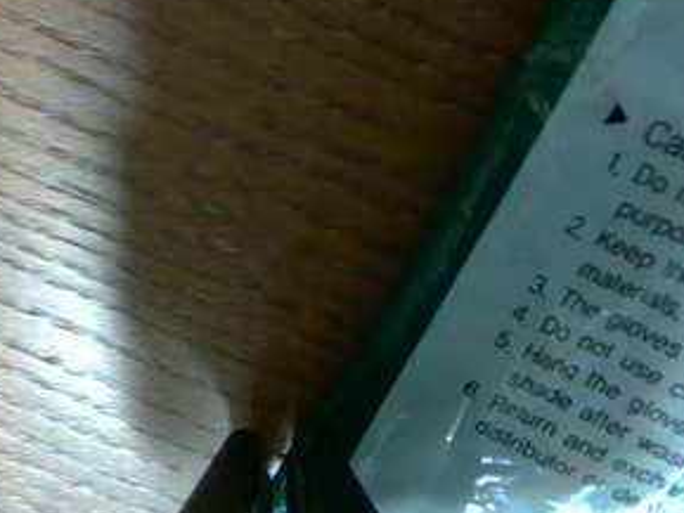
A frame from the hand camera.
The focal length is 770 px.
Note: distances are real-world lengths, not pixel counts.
Operator: How far are the spot at <263, 237> and the spot at <519, 268> from each other? A rough figure will do. Say it as you would aloud.
Robot: One inch.
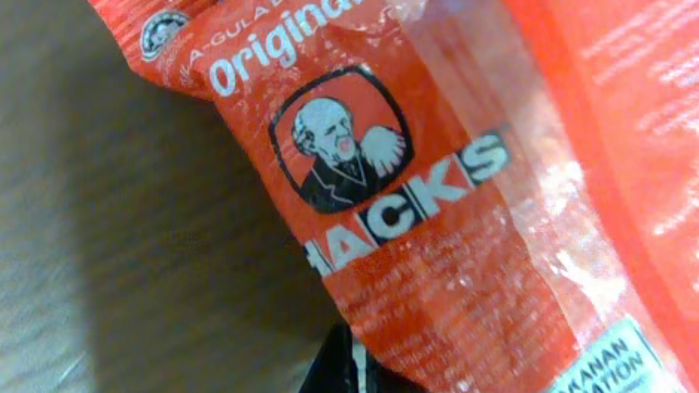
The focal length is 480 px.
Operator: How far are the spot at <0, 55> and the spot at <556, 209> from each other? A rough figure will do. Say it as you would aloud.
Robot: Four inches.
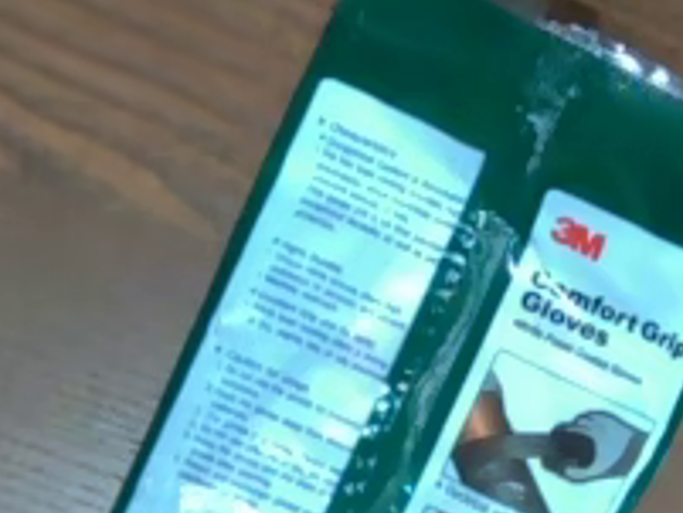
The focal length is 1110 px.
Operator: How far are the spot at <426, 382> and the spot at <137, 22> from each other? A rough figure will do. Say it as you would aloud.
Robot: Five inches.
